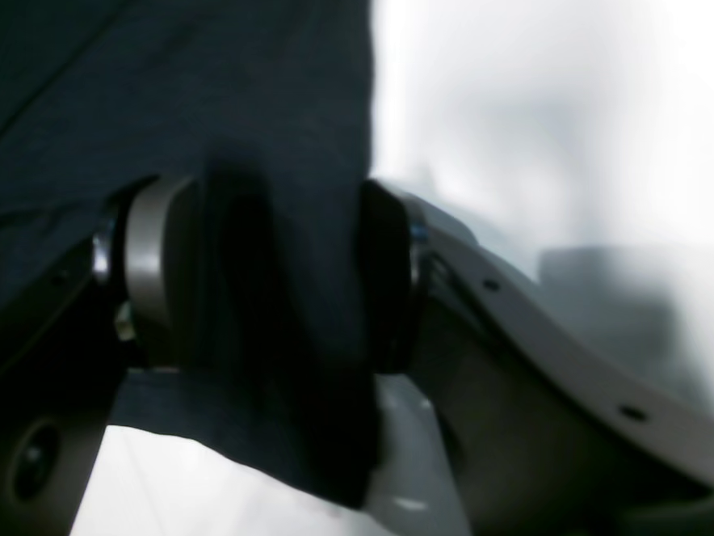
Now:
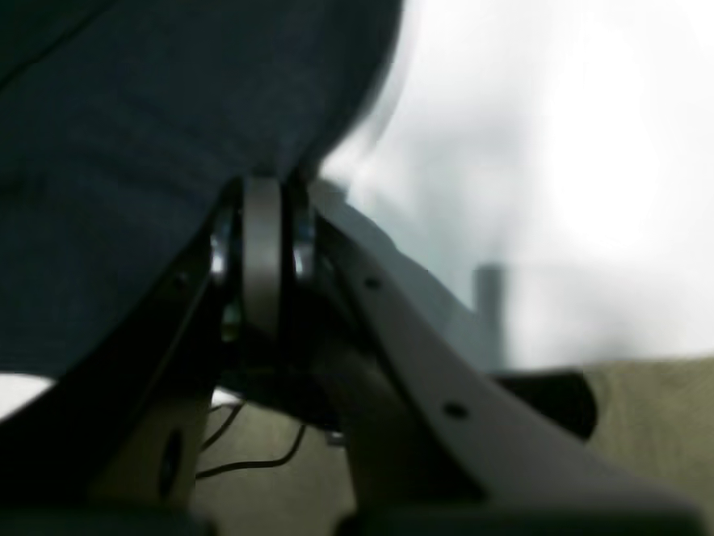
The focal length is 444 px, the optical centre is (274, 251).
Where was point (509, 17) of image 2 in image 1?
[477, 175]
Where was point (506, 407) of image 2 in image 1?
on the gripper
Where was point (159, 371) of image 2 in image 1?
on the gripper
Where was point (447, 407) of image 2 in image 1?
on the gripper
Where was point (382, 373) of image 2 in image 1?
on the gripper
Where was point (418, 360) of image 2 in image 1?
on the gripper
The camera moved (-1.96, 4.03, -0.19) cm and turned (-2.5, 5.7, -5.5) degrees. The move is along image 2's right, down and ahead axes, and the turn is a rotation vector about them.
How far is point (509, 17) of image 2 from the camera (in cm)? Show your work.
Same point in image 1: (477, 175)
Lens distortion: small
Without the rotation = (477, 175) rotated by (2.5, -5.7, 5.5) degrees = (434, 176)
Parallax in y = 176 - 17 = 159 px
Pixels from centre = 176 - 251 = -75 px
Depth = (focal length · move down - pixels from centre · move ahead) / parallax = (444 · 4.03 - (-75) · (-0.19)) / 159 = (1789.32 - 14.25) / 159 = 1775.07 / 159 = 11.2 cm
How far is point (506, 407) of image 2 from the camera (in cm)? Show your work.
Same point in image 1: it moves with the camera, so can't triangulate
Estimated depth ≈ 5.7 cm
